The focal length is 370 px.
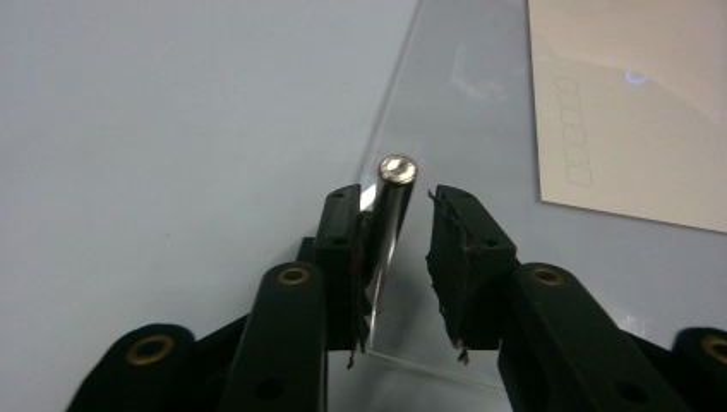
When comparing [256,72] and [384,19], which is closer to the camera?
[256,72]

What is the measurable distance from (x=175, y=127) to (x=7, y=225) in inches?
2.59

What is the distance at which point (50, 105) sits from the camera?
0.527 ft

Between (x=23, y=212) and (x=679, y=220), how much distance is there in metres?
0.24

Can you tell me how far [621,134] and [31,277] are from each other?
228 mm

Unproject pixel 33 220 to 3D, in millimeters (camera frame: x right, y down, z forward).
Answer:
(-117, 5, 130)

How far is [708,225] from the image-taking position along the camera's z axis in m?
0.14

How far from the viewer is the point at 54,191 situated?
5.39 inches

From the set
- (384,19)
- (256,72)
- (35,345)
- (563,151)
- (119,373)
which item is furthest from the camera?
(384,19)

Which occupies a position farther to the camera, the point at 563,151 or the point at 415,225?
the point at 563,151

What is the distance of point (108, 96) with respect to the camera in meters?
0.16

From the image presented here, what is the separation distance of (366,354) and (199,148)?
102 millimetres

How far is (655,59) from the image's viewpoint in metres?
0.19

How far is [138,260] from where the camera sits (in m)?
0.12

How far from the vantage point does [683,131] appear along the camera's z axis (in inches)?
6.31

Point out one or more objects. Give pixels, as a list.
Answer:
- steel pin [390, 218]

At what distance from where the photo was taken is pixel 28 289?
0.12 metres

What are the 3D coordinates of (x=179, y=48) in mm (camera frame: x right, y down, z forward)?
(-91, -78, 183)
